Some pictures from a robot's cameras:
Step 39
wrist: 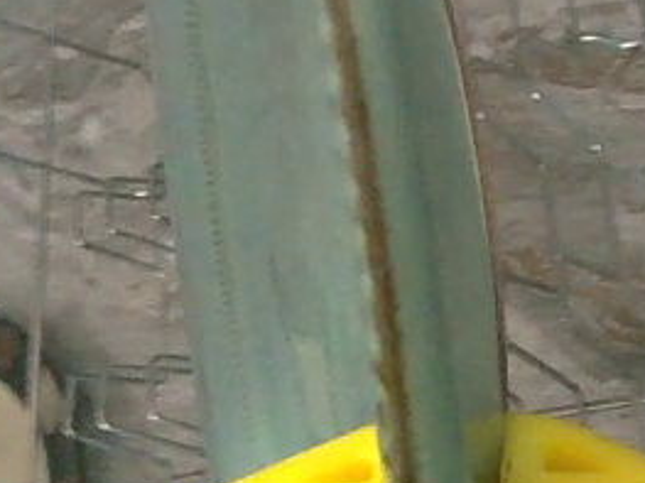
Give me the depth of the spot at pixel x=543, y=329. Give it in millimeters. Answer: I'd say 396 mm.
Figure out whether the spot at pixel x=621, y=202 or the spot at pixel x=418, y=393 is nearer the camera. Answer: The spot at pixel x=418, y=393, it seems.
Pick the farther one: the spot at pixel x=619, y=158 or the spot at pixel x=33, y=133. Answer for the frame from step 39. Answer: The spot at pixel x=33, y=133 is the farther one.
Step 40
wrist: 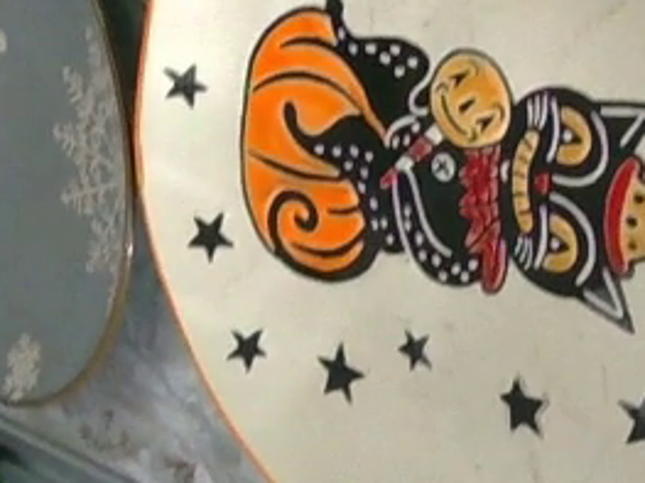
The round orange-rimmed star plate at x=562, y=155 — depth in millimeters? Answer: Looks like 205 mm.
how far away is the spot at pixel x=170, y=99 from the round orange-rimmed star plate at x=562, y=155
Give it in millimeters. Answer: Around 122 mm.
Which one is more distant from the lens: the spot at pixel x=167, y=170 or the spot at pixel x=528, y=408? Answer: The spot at pixel x=167, y=170 is further.
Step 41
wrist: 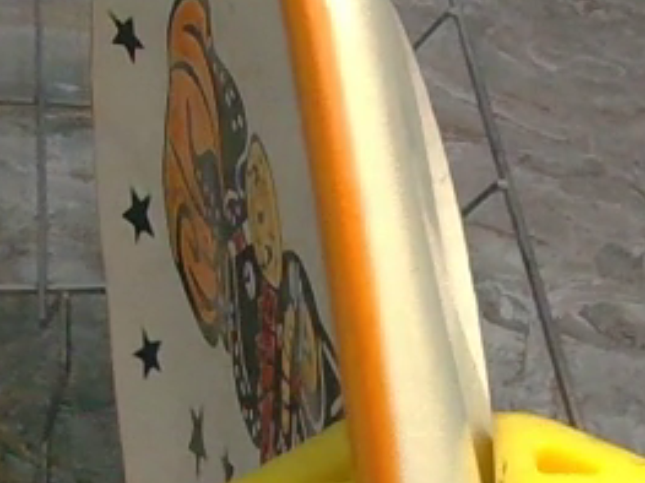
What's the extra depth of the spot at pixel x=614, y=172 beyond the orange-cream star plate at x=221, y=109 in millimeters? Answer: The spot at pixel x=614, y=172 sits 354 mm further back.
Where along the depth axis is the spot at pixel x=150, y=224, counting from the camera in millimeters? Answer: Its depth is about 235 mm.
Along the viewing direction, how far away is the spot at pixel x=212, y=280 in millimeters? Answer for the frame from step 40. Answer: I'd estimate 289 mm.
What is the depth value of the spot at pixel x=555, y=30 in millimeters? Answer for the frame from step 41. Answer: 558 mm from the camera.
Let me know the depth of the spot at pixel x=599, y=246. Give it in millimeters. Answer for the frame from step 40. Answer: I'd estimate 205 mm.
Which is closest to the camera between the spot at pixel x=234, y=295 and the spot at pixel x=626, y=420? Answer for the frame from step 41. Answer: The spot at pixel x=234, y=295 is closer.
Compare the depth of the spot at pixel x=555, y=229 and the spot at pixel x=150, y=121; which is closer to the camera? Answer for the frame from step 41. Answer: The spot at pixel x=150, y=121, by the look of it.
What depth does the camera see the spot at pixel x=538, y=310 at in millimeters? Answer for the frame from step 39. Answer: 399 mm from the camera.
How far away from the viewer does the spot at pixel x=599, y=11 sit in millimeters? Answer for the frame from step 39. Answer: About 408 mm from the camera.
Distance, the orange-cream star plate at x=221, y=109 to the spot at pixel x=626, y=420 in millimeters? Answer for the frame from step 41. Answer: Close to 343 mm.
